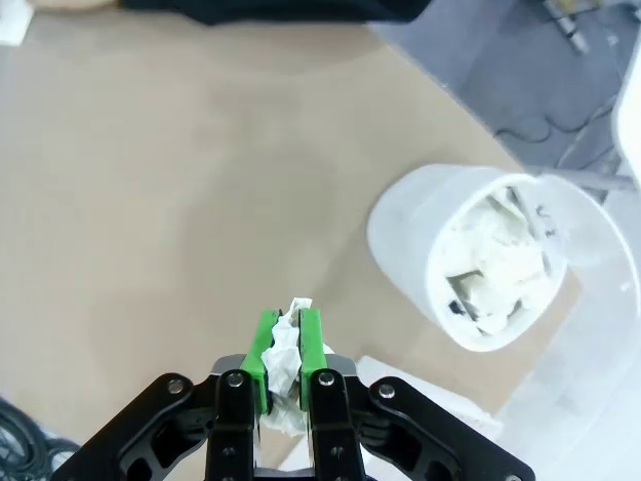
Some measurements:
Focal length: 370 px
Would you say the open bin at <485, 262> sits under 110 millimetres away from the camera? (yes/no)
no
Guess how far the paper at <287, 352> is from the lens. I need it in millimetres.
130 millimetres
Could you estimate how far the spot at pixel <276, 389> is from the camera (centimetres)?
12.4 centimetres
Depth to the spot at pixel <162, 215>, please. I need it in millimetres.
324 millimetres
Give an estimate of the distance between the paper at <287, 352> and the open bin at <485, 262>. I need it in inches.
7.2 inches
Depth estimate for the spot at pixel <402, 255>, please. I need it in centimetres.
29.2 centimetres
